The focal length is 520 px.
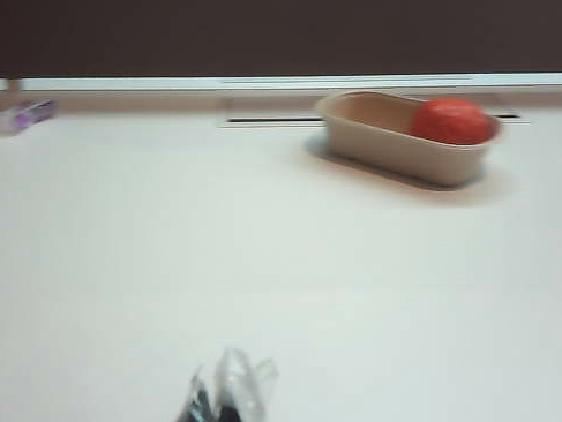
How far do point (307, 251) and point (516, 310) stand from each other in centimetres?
14.9

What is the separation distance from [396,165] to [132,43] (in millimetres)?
421

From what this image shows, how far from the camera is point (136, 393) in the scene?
0.947 feet

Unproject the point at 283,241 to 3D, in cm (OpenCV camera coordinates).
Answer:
(0.2, 2.5, 42.2)

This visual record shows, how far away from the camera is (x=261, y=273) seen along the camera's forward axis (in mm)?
384

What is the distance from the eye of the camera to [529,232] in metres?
0.439

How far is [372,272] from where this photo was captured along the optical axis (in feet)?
1.272

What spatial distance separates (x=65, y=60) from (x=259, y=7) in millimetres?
283

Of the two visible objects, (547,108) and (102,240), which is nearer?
(102,240)

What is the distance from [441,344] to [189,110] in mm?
481

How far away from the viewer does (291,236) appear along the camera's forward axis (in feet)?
1.402

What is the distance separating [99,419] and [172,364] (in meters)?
0.049

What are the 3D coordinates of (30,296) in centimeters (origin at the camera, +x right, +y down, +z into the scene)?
(-17.2, 5.9, 35.7)

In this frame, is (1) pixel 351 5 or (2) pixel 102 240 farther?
(1) pixel 351 5

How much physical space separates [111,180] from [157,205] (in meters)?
0.075

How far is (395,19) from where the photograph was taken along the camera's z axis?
2.358ft

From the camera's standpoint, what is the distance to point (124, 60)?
0.733 metres

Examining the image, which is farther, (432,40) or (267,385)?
(432,40)

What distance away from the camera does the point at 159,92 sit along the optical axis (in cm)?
75.9

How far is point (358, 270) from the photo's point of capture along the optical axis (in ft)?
1.281

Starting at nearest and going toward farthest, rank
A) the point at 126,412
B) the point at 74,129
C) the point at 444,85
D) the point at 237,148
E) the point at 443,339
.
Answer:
1. the point at 126,412
2. the point at 443,339
3. the point at 237,148
4. the point at 74,129
5. the point at 444,85

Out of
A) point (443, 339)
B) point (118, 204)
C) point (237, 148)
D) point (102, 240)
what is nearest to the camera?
point (443, 339)

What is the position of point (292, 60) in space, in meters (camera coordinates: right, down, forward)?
(0.016, -0.215, 0.744)
